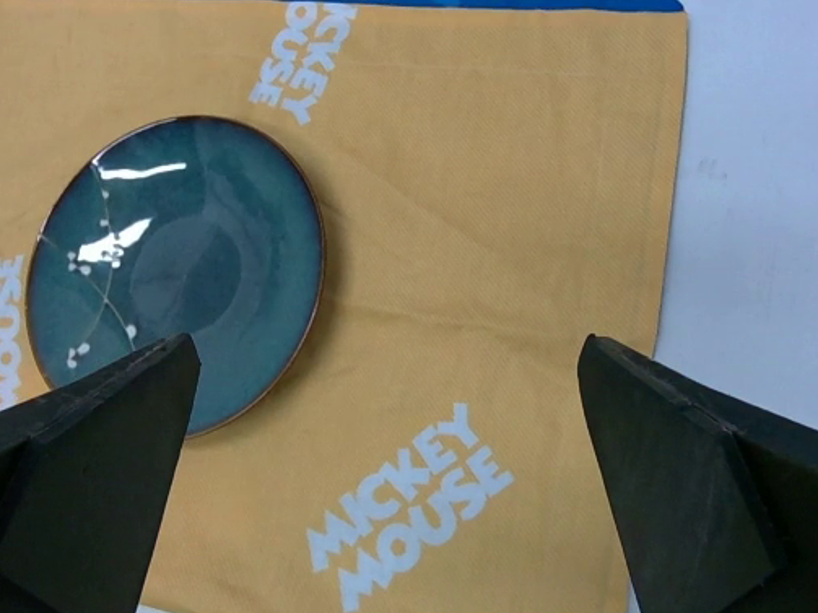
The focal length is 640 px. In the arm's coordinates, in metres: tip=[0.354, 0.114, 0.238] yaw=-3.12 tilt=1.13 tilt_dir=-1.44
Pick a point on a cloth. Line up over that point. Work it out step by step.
Cloth: pixel (409, 496)
Spot straight below the gripper: (483, 396)
Offset right in the picture ~ -0.044 m
Offset up in the picture ~ -0.055 m
Picture right, in the arm's axes = (cos(yaw), sin(yaw)) = (cos(-3.12), sin(-3.12)) = (-1.000, -0.022)
Picture up, in the arm's axes = (-sin(yaw), cos(yaw)) = (0.022, -1.000)
Move = offset right * picture right + offset up * picture up = -0.044 * (-1.000, -0.022) + (-0.055) * (0.022, -1.000) = (0.043, 0.056) m
New position = tip + move = (0.354, 0.114) + (0.043, 0.056) = (0.397, 0.170) m
Length of the move = sqrt(0.043**2 + 0.056**2) = 0.071 m
Already lined up (within 0.02 m)? 0.071 >= 0.02, so no
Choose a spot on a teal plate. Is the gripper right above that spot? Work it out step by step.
Teal plate: pixel (187, 231)
Spot straight below the gripper: (483, 396)
Offset right in the picture ~ -0.192 m
Offset up in the picture ~ 0.111 m
Picture right, in the arm's axes = (cos(yaw), sin(yaw)) = (cos(-3.12), sin(-3.12)) = (-1.000, -0.022)
Picture up, in the arm's axes = (-sin(yaw), cos(yaw)) = (0.022, -1.000)
Move = offset right * picture right + offset up * picture up = -0.192 * (-1.000, -0.022) + 0.111 * (0.022, -1.000) = (0.194, -0.107) m
New position = tip + move = (0.354, 0.114) + (0.194, -0.107) = (0.548, 0.007) m
Length of the move = sqrt(0.194**2 + (-0.107)**2) = 0.222 m
Lined up (within 0.02 m)? 0.222 >= 0.02, so no
